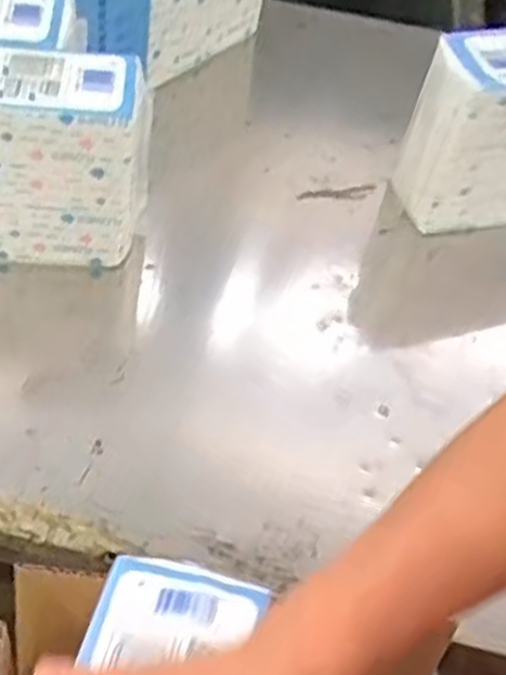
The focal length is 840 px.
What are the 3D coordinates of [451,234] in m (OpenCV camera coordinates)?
(0.191, -0.097, 0.872)

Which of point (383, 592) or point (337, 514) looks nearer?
point (383, 592)

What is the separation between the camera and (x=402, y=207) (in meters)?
0.862

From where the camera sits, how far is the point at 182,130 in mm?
970

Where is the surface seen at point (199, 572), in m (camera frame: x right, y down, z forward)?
(-0.029, 0.128, 0.447)

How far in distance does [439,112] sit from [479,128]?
43 millimetres

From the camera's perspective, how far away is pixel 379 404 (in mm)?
706

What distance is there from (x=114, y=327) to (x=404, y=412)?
29.8 centimetres

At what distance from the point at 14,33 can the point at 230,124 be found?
345 mm

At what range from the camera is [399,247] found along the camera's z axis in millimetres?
853

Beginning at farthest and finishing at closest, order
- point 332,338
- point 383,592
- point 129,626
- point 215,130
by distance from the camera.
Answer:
1. point 215,130
2. point 332,338
3. point 129,626
4. point 383,592

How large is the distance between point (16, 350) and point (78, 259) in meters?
0.137

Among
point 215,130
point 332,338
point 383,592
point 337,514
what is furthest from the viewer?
point 215,130

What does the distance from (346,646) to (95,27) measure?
2.161 feet

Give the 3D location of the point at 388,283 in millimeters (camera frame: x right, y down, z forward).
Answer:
(129, -49, 849)

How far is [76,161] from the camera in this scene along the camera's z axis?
0.674 metres

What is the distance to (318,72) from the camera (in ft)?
3.278

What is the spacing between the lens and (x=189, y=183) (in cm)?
99.1

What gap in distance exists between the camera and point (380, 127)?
0.955 meters

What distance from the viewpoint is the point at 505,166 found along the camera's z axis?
81.8 cm

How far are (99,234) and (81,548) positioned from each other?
283 mm

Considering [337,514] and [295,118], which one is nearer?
[337,514]

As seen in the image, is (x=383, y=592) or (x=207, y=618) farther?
(x=207, y=618)
